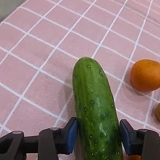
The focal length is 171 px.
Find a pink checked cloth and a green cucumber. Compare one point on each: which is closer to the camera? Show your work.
Pink checked cloth: at (122, 8), depth ≈ 29.4 cm
Green cucumber: at (96, 112), depth ≈ 14.4 cm
Comparison: 14.4 < 29.4
Closer: green cucumber
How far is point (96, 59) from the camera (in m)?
0.22
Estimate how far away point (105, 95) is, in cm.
15.6
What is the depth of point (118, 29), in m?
0.26
